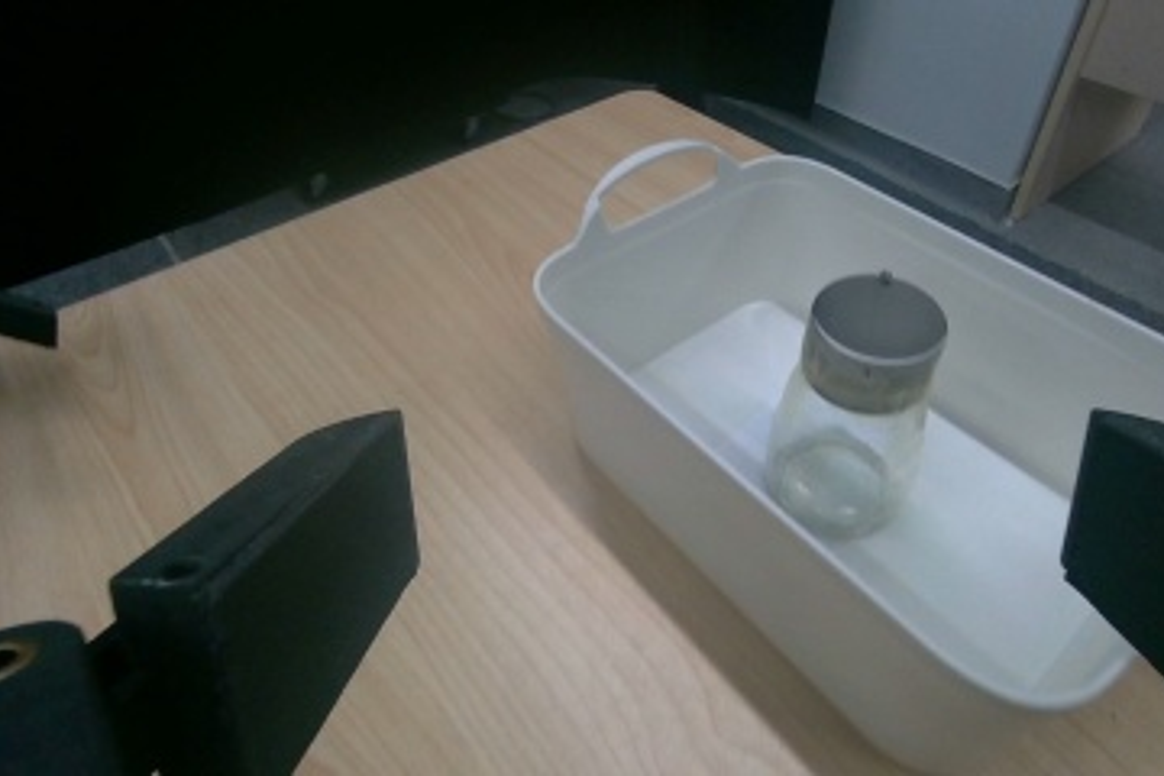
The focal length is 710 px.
Prompt: Would you mind estimating how wide the shiny metal lid is?
A: 21 mm
B: 31 mm
C: 46 mm
D: 14 mm
Response: C

Prompt: I want to know how far the jar is from the camera.
A: 53 mm
B: 273 mm
C: 92 mm
D: 158 mm
Response: B

